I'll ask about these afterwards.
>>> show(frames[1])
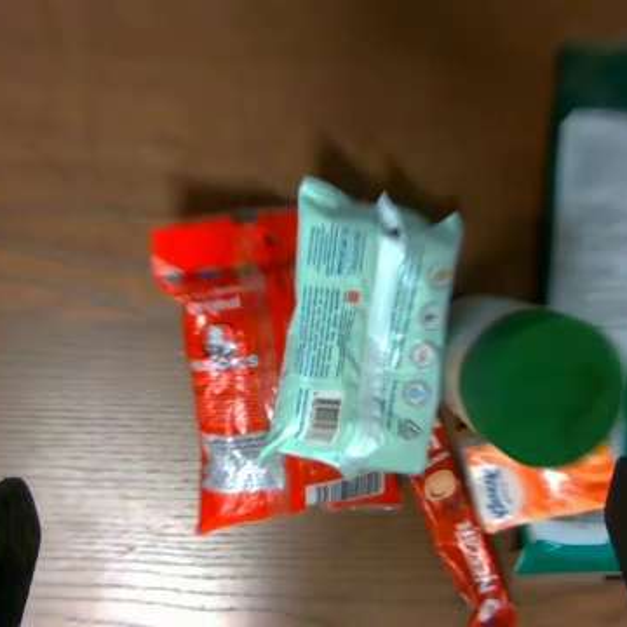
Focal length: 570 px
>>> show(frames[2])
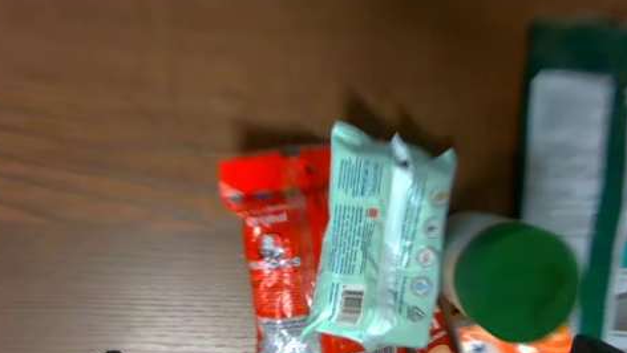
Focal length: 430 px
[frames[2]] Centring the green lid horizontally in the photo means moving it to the left.
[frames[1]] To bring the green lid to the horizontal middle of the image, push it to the left.
